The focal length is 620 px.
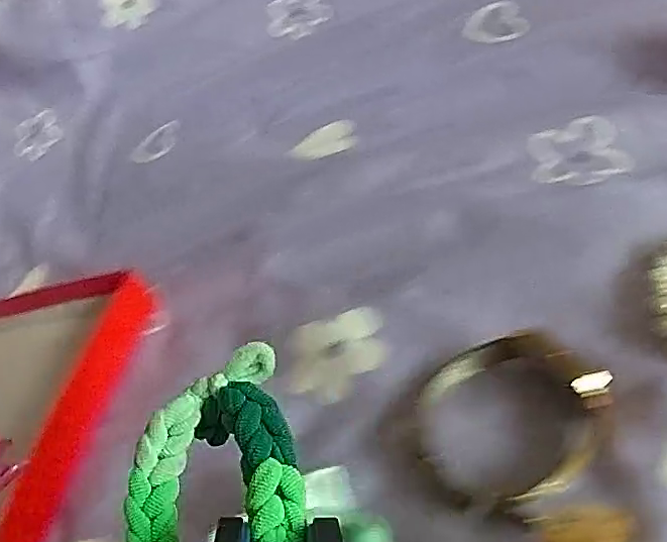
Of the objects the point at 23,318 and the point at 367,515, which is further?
the point at 23,318

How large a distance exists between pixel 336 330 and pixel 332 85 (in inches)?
7.94

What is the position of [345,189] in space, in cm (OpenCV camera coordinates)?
(0.6, -4.2, 31.4)

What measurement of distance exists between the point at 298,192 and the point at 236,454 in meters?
0.150

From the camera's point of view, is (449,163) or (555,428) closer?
(555,428)

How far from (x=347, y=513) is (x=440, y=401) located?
1.96 inches

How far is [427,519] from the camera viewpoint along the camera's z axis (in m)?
0.181

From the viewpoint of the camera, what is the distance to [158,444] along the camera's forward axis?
127 millimetres

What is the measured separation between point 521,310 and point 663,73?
18.6cm

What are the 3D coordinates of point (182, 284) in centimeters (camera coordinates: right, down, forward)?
(-8.2, 0.6, 33.1)

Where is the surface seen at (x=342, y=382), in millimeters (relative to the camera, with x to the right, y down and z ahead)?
(4, 42, 231)

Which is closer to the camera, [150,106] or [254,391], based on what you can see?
[254,391]

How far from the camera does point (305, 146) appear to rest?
0.355m

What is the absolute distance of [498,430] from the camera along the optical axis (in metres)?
0.194

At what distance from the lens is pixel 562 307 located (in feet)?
0.704

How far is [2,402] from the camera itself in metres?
0.335

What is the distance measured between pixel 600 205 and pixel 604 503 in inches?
5.01

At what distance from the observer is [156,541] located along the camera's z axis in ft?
0.372

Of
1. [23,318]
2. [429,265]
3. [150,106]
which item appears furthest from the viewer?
[150,106]

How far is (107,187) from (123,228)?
2.33 inches

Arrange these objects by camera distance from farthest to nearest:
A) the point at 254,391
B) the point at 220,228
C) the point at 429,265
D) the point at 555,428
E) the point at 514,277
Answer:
the point at 220,228 → the point at 429,265 → the point at 514,277 → the point at 555,428 → the point at 254,391

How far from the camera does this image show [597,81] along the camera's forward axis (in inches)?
12.03

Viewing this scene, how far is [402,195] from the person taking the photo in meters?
0.293
